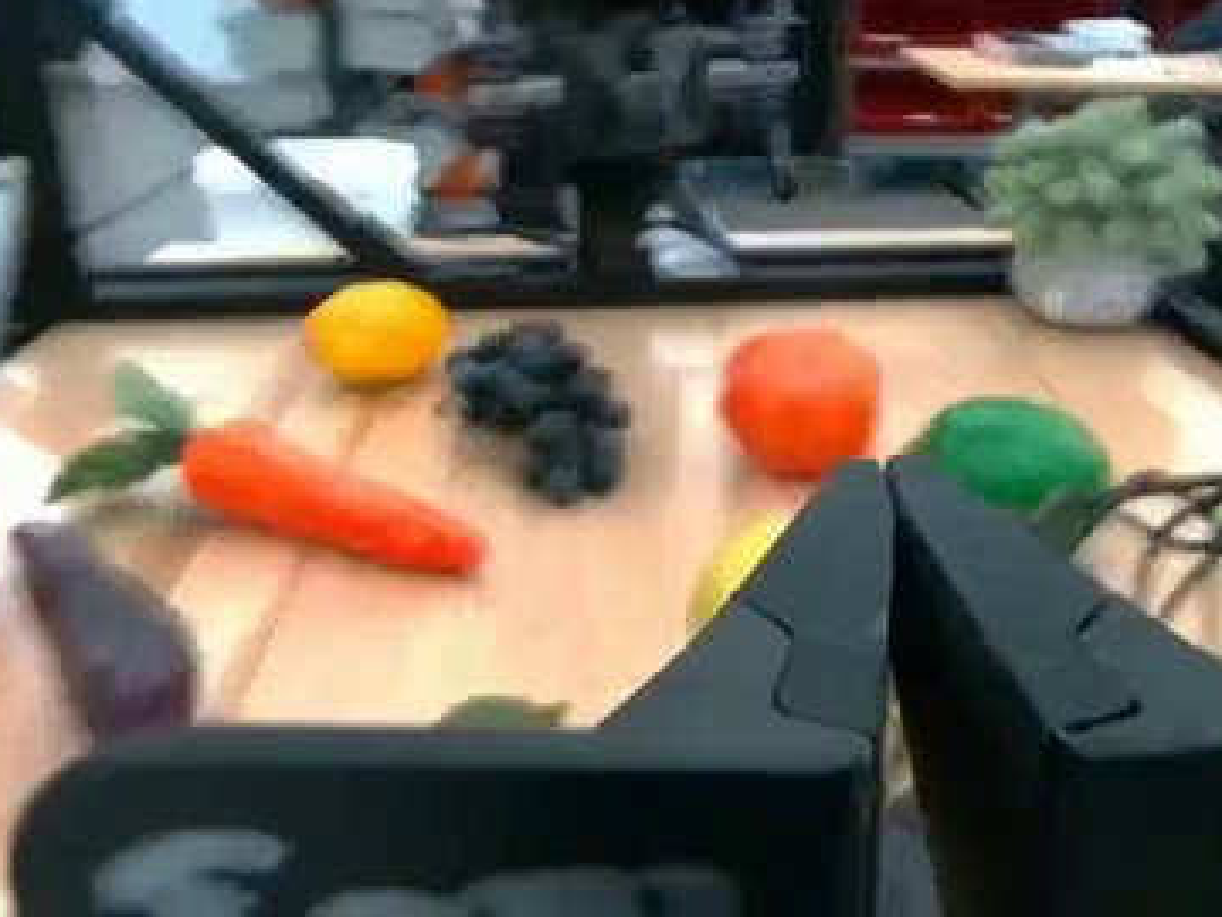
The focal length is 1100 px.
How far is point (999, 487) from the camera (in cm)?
42.8
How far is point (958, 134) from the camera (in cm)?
449.2
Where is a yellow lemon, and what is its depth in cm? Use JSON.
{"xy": [378, 324], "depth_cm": 59.4}
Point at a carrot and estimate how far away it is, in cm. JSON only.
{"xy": [266, 480], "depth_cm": 45.2}
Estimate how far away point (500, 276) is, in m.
0.734
